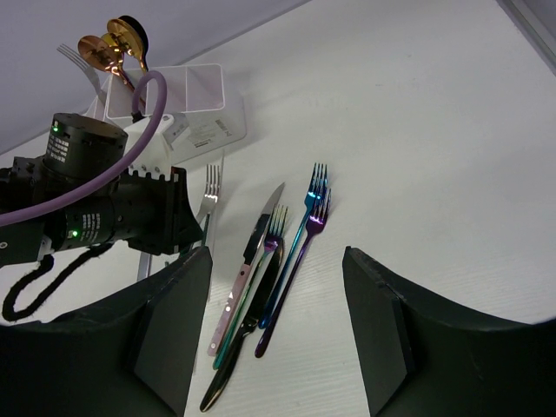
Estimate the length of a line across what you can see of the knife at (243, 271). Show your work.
True size ~ 22.2 cm
Endpoints: (211, 355), (275, 189)
Apparent size = sqrt((275 - 211)**2 + (355 - 189)**2) = 178 px
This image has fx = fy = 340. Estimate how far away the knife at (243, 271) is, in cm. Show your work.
Depth = focal length * true size / apparent size = 340 * 22.2 / 178 = 42.4 cm
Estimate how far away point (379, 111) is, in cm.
45.1
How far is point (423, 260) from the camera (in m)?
0.358
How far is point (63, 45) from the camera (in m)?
0.625
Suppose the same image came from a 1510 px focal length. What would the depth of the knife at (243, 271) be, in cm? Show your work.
Depth = focal length * true size / apparent size = 1510 * 22.2 / 178 = 188.3 cm
